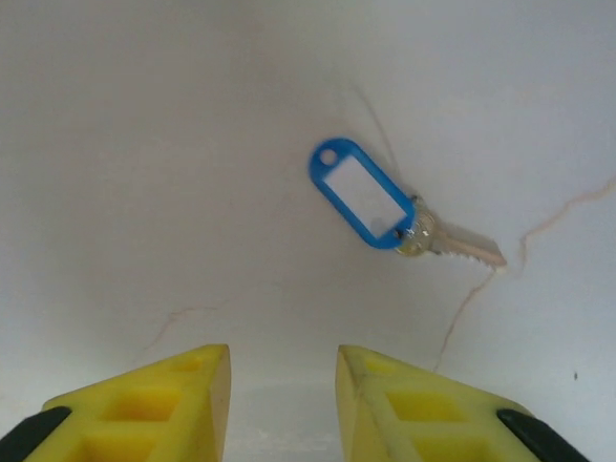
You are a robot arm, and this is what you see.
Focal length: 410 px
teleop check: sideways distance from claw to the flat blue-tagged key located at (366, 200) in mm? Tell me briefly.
Should be 31 millimetres to the right.
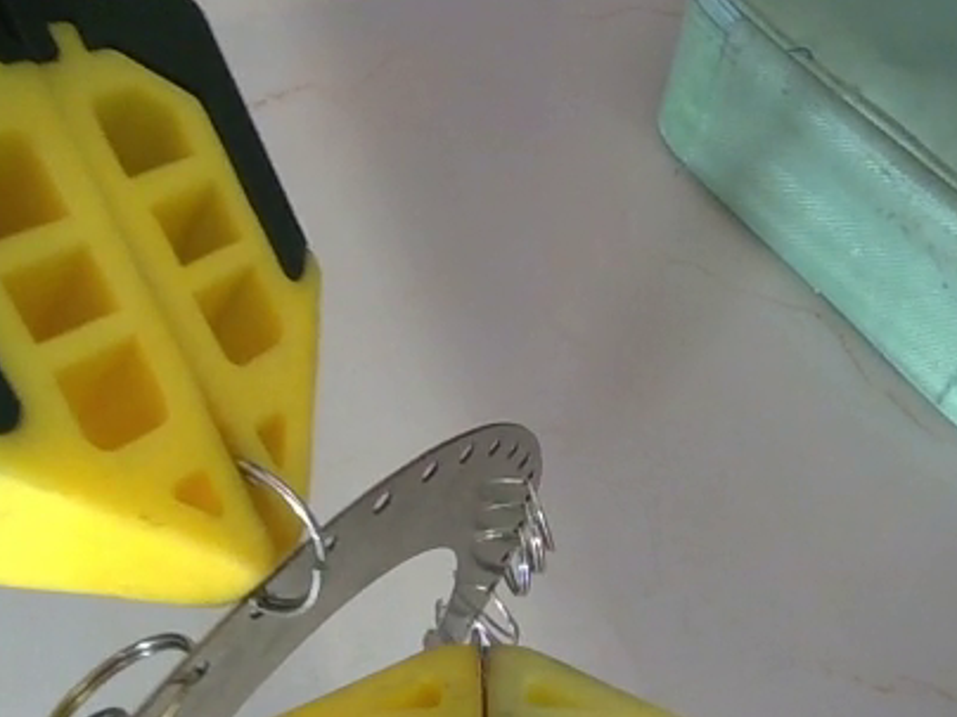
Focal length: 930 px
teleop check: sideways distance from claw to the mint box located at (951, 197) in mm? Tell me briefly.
Should be 165 millimetres to the right.
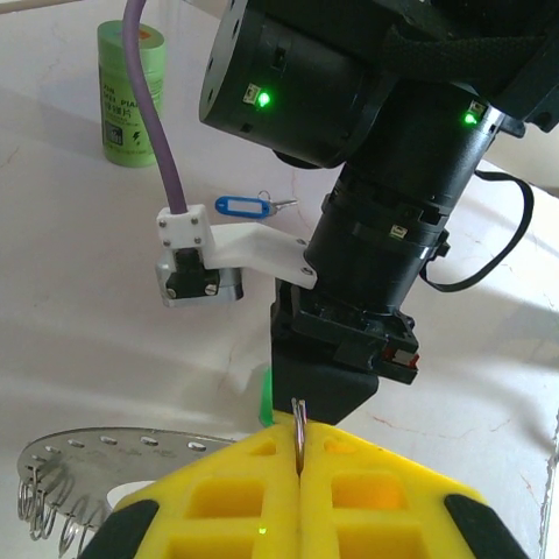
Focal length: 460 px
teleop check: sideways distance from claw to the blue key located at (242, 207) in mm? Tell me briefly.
Should be 50 millimetres to the left.
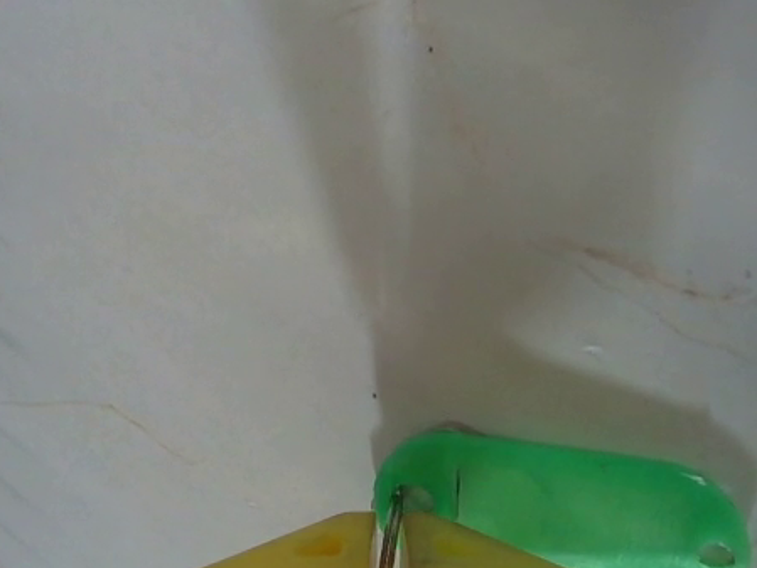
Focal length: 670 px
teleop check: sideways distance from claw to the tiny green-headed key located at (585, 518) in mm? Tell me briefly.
Should be 26 millimetres to the right.
